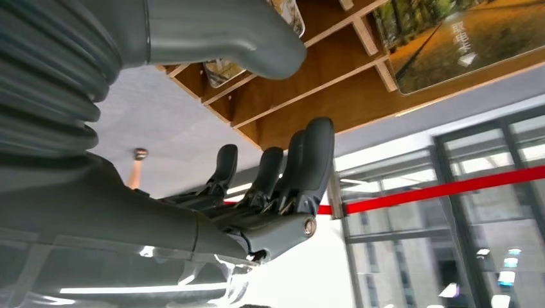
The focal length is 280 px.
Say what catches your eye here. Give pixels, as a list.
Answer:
- card [463, 38]

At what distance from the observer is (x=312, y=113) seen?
0.557ft
